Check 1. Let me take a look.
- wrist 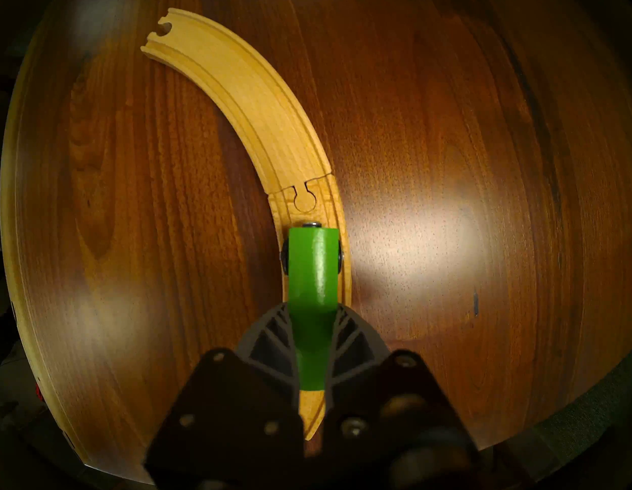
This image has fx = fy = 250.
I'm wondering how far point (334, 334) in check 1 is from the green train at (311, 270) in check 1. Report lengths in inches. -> approximately 1.2 in
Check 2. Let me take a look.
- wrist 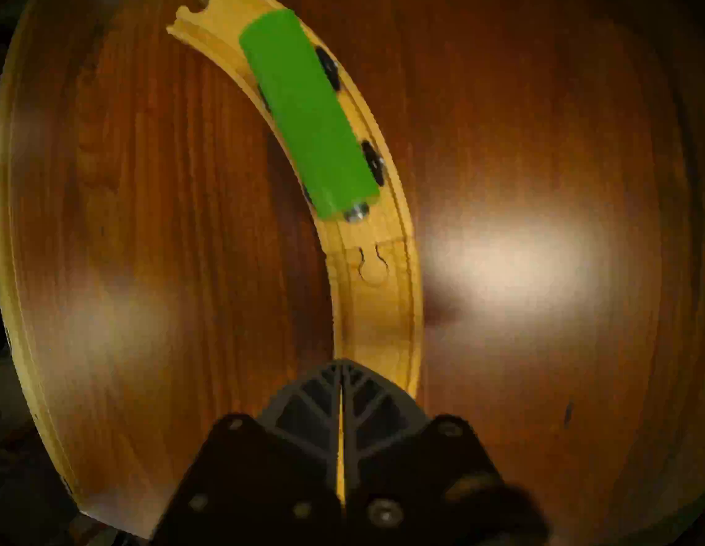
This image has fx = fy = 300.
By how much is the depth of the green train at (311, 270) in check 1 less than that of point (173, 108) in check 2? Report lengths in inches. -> 1.0 in
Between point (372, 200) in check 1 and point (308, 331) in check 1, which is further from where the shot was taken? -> point (372, 200) in check 1
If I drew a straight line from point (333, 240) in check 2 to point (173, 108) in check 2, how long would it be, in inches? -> approximately 4.4 in
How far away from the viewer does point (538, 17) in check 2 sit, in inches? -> approximately 4.6 in
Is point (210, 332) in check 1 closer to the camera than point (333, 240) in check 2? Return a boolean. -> false
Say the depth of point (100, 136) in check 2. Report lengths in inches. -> approximately 5.9 in
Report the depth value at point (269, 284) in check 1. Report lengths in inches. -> approximately 6.1 in
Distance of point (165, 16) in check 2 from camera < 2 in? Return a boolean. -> false
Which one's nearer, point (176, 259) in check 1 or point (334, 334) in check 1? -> point (334, 334) in check 1
